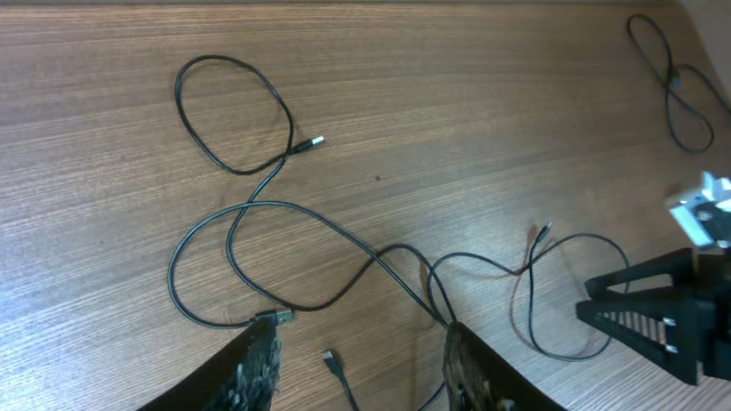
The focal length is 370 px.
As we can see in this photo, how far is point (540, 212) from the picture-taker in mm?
455

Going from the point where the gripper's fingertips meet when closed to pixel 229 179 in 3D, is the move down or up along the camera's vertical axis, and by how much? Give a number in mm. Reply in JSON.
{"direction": "up", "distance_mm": 57}

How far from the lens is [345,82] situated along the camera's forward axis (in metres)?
0.395

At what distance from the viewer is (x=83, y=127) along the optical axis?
29.4cm

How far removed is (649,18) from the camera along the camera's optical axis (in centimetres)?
67.2

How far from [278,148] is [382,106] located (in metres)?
0.127

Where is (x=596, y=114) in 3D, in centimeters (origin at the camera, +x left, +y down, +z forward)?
(-34.3, -13.6, 54.6)

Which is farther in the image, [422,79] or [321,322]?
[422,79]

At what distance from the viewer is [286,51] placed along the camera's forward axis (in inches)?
14.87

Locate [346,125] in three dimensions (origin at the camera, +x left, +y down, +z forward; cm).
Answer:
(2.0, -8.4, 38.3)

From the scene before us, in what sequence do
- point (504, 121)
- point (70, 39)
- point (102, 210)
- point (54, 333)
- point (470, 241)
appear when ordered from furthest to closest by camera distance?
point (504, 121)
point (470, 241)
point (70, 39)
point (102, 210)
point (54, 333)

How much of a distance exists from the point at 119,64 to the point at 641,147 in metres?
0.686

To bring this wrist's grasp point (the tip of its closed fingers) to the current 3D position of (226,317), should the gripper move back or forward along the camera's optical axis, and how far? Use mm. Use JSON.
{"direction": "forward", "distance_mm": 204}

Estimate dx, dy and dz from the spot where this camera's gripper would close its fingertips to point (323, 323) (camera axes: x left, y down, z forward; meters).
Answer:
(0.036, 0.070, 0.231)

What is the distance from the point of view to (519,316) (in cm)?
40.5

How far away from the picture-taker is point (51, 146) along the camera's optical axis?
283 mm

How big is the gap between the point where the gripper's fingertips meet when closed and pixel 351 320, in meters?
0.251

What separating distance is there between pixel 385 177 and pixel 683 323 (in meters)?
0.260

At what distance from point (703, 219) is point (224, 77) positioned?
15.22 inches

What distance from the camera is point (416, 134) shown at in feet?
1.354

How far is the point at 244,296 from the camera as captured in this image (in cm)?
30.8

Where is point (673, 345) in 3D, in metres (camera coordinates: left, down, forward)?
(-0.208, 0.094, 0.248)

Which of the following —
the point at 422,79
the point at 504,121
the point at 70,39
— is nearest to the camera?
the point at 70,39

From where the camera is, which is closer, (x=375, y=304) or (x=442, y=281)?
(x=375, y=304)

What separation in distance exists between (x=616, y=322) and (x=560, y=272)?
0.540 ft

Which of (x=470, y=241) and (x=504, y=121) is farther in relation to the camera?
(x=504, y=121)

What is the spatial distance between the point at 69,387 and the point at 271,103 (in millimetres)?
273
